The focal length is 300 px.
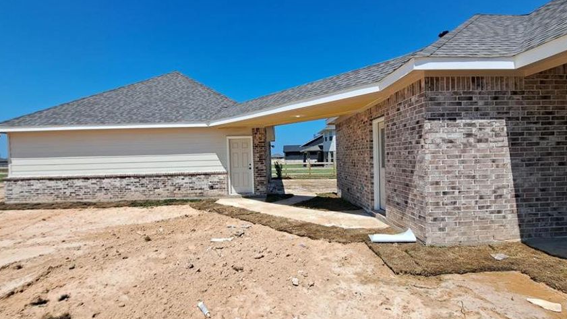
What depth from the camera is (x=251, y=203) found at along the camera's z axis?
978 centimetres

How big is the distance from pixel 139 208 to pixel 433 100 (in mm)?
8734

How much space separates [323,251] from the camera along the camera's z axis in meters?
4.75

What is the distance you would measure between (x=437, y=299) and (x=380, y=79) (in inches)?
155

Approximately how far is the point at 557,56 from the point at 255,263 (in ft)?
16.5

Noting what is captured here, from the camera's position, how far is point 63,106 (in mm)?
12242

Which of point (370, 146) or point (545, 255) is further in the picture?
point (370, 146)

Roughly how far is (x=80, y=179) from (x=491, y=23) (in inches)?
521

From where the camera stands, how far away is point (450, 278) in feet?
11.7

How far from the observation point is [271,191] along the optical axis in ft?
41.8

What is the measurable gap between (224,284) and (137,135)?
30.1 ft

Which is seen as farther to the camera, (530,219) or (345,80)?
(345,80)

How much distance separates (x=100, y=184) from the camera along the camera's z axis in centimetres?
1105

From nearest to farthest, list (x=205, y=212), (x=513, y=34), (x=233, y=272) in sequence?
(x=233, y=272), (x=513, y=34), (x=205, y=212)

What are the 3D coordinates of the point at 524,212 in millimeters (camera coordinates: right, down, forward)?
(3878, 859, 4707)

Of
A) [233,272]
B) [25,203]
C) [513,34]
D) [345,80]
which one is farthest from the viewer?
[25,203]

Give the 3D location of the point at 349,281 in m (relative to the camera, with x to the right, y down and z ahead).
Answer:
(0.82, 1.51, 3.63)

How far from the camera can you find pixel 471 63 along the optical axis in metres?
4.44

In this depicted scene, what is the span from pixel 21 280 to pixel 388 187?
20.2ft

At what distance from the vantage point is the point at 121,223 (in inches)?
289

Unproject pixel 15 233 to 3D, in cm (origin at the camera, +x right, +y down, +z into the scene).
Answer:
(-589, 163, 667)

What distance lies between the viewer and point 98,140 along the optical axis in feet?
36.7

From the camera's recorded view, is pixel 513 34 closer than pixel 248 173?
Yes
